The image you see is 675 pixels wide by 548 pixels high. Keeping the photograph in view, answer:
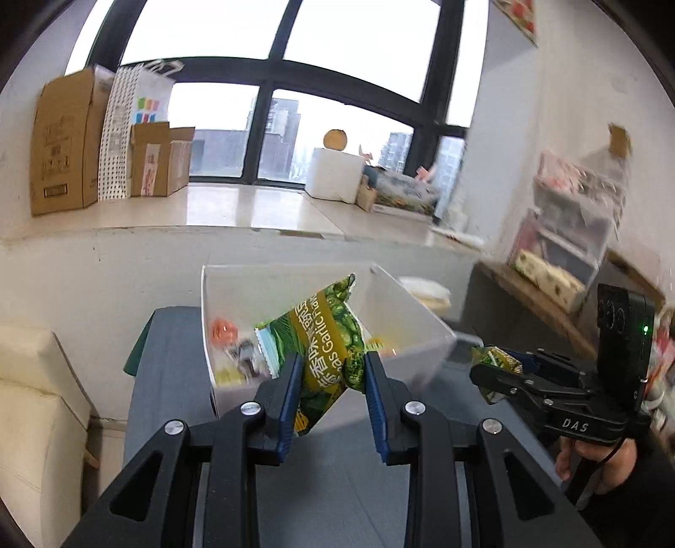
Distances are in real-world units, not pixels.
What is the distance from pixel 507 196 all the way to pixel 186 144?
3.437ft

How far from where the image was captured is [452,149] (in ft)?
3.041

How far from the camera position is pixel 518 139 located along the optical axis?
584 millimetres

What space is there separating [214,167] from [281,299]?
76.4 cm

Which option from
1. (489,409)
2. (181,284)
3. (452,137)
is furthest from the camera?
(452,137)

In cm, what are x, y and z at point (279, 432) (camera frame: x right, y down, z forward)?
(-1.6, 4.2, 6.9)

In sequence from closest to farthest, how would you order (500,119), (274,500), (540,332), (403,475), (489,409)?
1. (274,500)
2. (403,475)
3. (489,409)
4. (500,119)
5. (540,332)

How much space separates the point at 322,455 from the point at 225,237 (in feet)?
1.308

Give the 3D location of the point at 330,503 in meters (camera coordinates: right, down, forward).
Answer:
(-0.002, 0.216, 0.201)

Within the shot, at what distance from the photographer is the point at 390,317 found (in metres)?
0.428

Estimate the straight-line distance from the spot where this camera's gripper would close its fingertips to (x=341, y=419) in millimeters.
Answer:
188

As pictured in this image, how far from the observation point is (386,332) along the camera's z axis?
43.7cm

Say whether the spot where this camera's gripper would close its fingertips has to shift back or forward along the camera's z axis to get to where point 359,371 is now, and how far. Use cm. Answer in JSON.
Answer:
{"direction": "back", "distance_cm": 1.8}

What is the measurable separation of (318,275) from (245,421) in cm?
34.8

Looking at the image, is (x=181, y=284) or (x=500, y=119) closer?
(x=181, y=284)

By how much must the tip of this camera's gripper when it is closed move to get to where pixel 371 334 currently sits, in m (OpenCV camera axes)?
(0.073, 0.045, 0.342)

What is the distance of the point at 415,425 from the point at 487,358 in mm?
165

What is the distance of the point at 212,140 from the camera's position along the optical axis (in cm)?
79.0

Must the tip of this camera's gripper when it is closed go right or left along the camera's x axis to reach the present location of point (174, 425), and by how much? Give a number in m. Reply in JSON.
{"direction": "left", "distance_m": 0.048}

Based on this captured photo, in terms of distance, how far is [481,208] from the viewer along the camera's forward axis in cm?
77.9

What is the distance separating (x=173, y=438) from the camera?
0.182 feet

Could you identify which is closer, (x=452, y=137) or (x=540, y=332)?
(x=540, y=332)

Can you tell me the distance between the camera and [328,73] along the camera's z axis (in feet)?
2.442

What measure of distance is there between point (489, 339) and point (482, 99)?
40.10 inches

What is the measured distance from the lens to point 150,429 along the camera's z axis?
0.212 meters

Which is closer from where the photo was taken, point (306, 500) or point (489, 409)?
point (306, 500)

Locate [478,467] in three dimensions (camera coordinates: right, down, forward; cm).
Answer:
(4.2, 5.0, 5.3)
